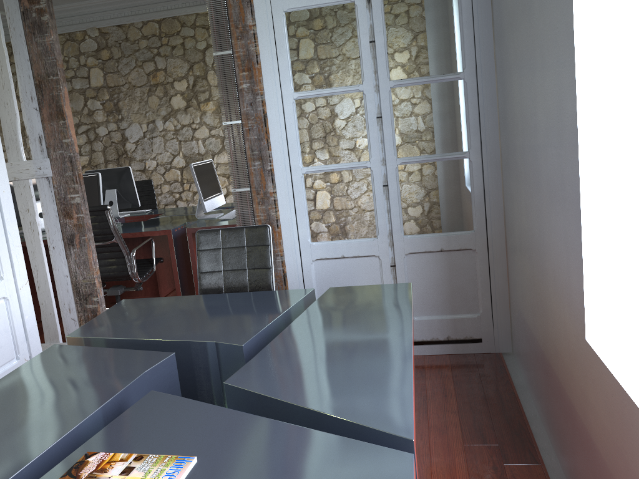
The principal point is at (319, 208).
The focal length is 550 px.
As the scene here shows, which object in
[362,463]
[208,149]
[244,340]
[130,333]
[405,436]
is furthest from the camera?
[208,149]

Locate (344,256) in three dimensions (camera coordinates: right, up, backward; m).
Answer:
(0.15, -0.28, -3.26)

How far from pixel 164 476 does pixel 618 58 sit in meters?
1.60

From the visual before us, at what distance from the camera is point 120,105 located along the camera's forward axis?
645 cm

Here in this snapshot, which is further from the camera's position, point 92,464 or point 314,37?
point 314,37

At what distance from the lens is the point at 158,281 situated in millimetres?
5019

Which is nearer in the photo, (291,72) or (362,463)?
(362,463)

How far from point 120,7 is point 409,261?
478 cm

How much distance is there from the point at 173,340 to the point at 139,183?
13.9 feet

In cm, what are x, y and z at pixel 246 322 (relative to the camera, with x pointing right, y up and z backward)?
(-30, -46, -225)

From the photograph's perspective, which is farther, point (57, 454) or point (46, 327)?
point (46, 327)

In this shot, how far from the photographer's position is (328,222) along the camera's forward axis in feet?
10.7

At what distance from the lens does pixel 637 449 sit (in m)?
1.33

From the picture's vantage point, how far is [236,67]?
3171 millimetres

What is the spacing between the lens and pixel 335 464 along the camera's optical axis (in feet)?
4.12

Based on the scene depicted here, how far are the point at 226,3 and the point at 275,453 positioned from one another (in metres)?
2.54

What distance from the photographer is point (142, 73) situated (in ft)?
20.8

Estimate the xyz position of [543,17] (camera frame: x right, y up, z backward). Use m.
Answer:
(0.76, 0.65, -1.88)

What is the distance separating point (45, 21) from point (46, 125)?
2.09 ft

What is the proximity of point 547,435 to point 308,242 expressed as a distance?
5.20 ft

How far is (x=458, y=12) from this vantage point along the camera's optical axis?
2953 mm

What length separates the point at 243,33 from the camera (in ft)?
10.3

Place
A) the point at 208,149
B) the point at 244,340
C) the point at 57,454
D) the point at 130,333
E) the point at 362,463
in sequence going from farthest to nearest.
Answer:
1. the point at 208,149
2. the point at 130,333
3. the point at 244,340
4. the point at 57,454
5. the point at 362,463
